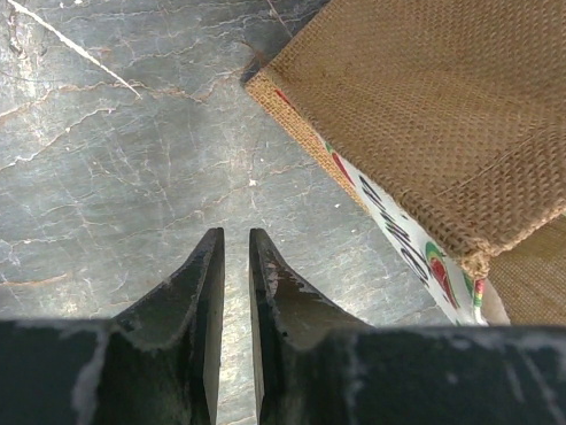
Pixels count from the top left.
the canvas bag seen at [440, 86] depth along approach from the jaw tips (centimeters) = 4.7
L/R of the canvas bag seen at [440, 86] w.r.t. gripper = right
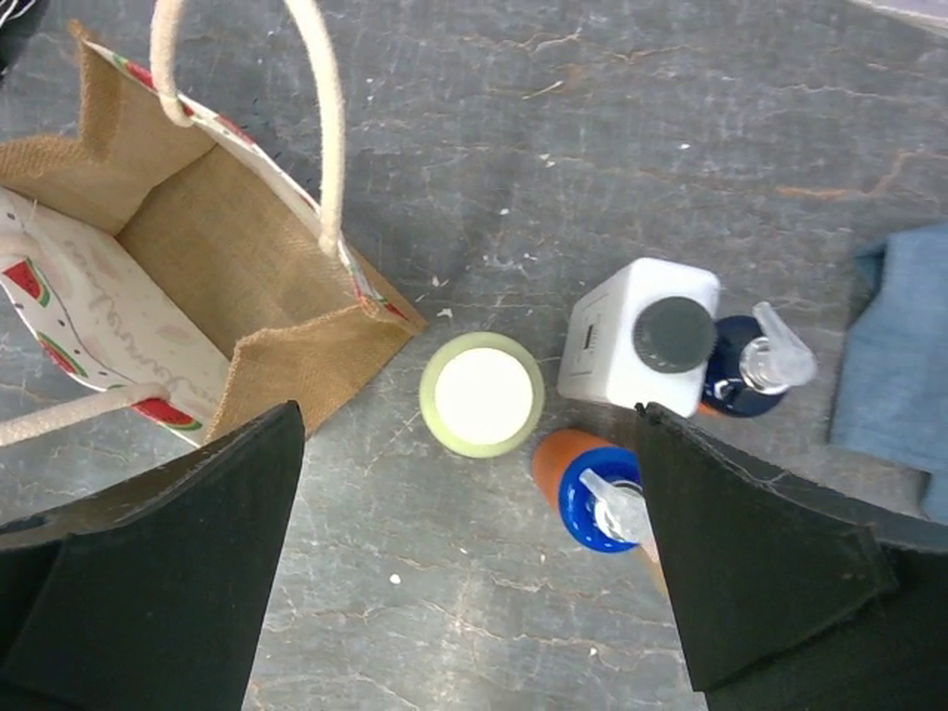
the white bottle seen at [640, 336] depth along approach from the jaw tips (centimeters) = 9.4
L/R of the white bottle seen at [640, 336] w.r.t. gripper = right
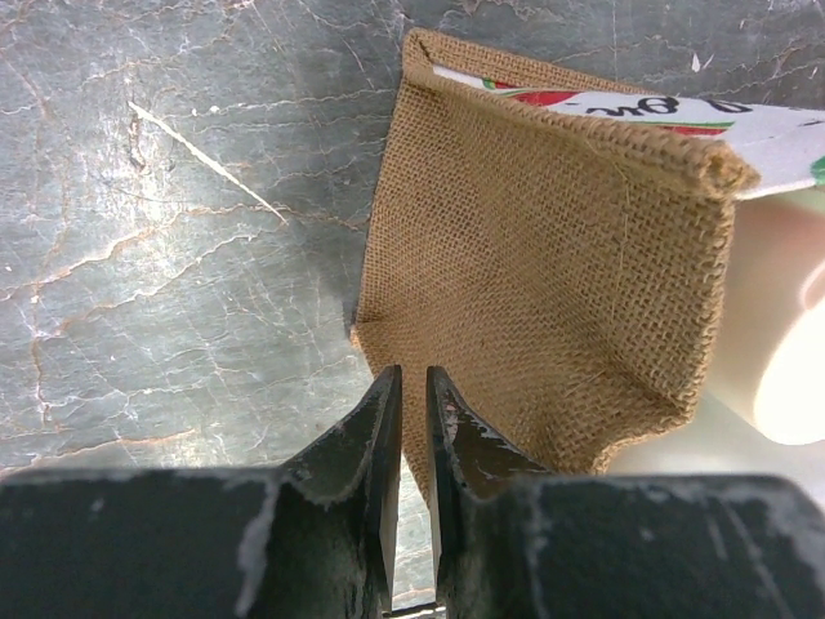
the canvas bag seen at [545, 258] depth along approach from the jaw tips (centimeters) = 1.7
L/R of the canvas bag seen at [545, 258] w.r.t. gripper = right
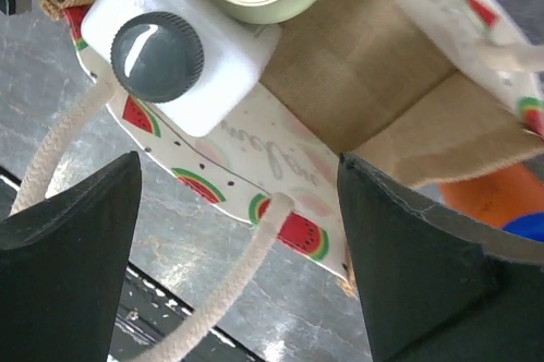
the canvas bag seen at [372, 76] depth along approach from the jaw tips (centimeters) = 15.0
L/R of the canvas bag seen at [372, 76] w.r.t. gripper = right
